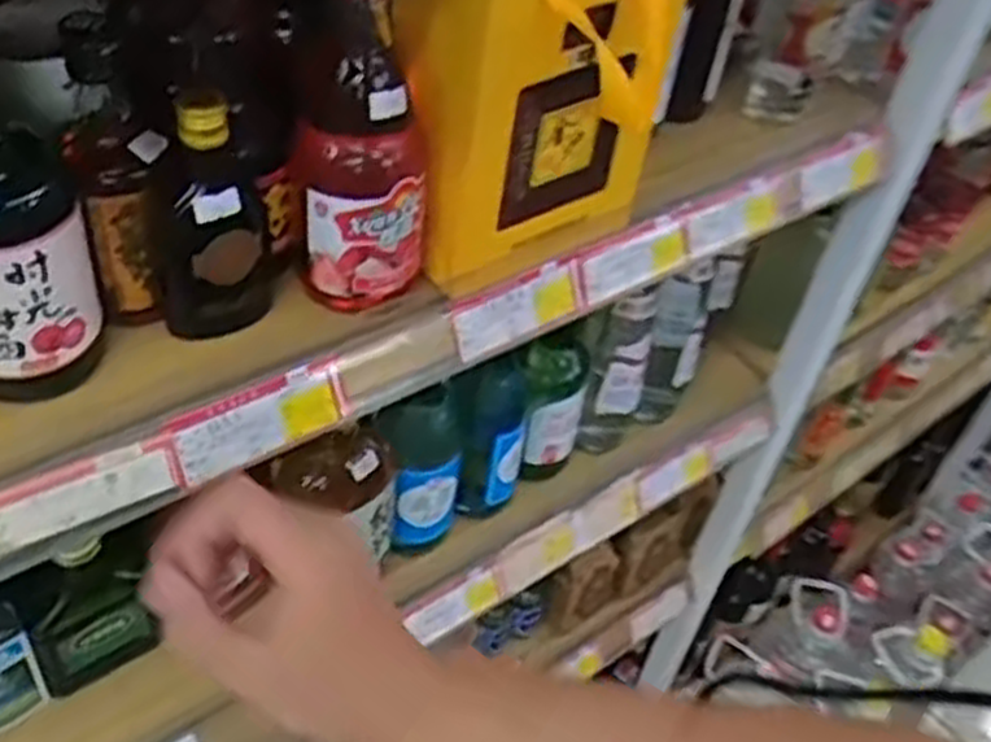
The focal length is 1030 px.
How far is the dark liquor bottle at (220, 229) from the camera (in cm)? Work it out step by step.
Edges: (192, 90), (223, 336)
Real span ~ 12.1 cm
Span in the image = sqrt((223 - 192)**2 + (336 - 90)**2) = 248 px
Distance from the camera = focal length * real span / span in the image = 1030 * 12.1 / 248 = 50.3 cm
